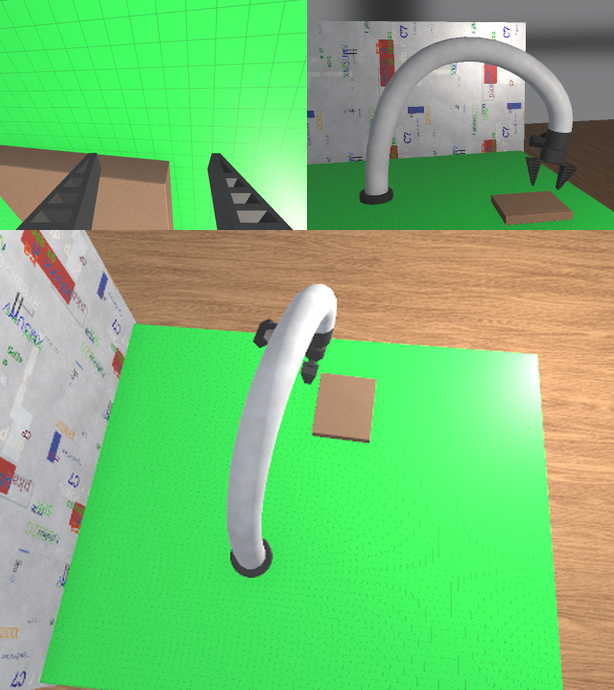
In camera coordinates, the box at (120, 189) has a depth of 16.4 cm.
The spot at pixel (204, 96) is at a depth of 12.7 cm.
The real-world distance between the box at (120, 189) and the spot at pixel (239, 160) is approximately 8.7 cm.
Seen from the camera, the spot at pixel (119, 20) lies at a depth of 11.0 cm.
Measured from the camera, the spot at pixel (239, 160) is 15.1 cm away.
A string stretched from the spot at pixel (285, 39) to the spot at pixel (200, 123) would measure 6.2 cm.
